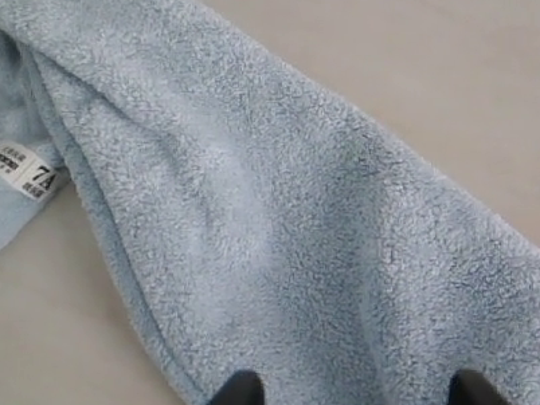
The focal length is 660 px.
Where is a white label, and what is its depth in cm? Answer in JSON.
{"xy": [11, 161], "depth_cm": 34.1}
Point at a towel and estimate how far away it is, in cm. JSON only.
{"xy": [280, 242], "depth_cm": 30.7}
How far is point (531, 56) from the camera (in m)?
0.34
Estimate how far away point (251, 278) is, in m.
0.30
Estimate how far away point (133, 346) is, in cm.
33.5
